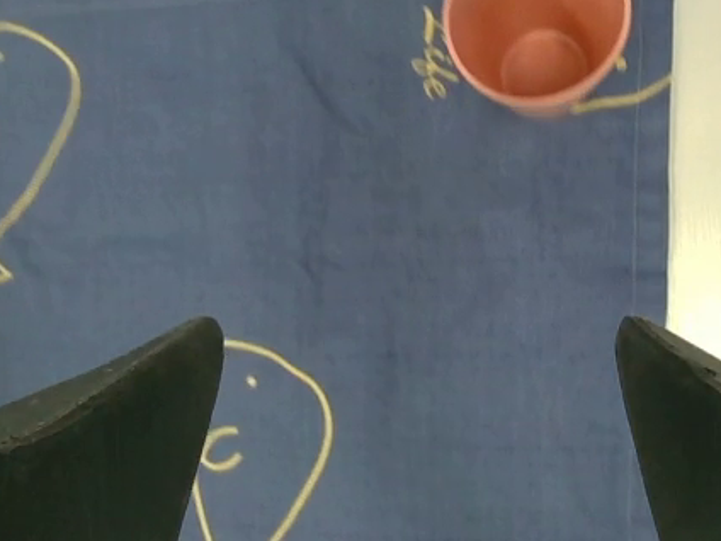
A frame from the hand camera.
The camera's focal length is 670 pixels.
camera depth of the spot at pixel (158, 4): 0.499 meters
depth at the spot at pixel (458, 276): 0.440 meters
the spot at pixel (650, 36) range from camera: 0.396 meters
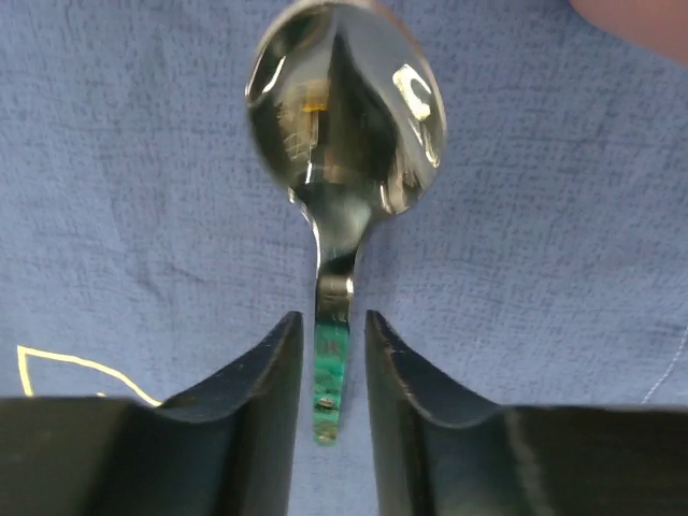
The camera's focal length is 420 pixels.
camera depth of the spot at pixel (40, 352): 0.213 meters
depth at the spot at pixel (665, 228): 0.142 meters
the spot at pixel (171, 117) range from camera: 0.143 meters
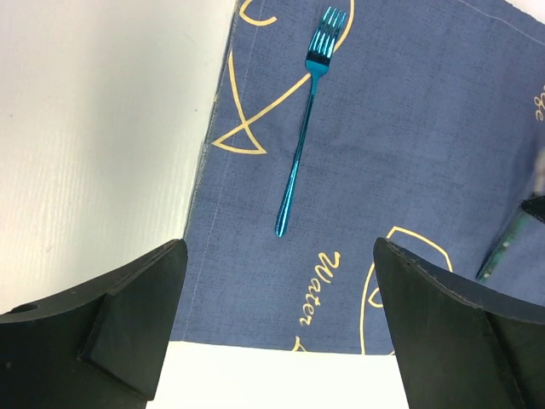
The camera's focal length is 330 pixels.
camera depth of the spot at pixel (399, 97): 0.345 meters
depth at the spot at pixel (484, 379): 0.070 meters
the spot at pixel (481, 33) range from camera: 0.361 meters
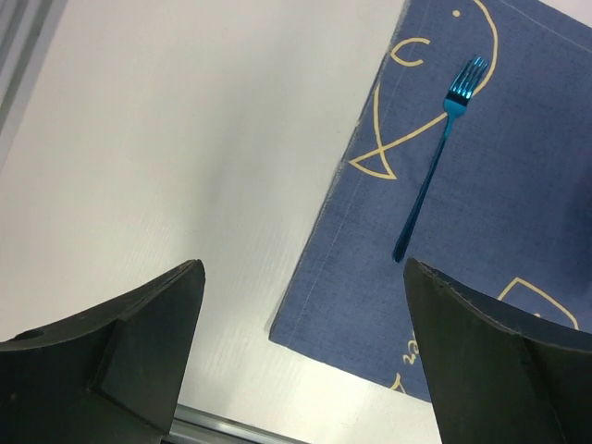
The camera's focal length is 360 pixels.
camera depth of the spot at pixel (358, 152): 0.350 meters
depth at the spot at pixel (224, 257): 0.344 meters
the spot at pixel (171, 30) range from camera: 0.329 meters
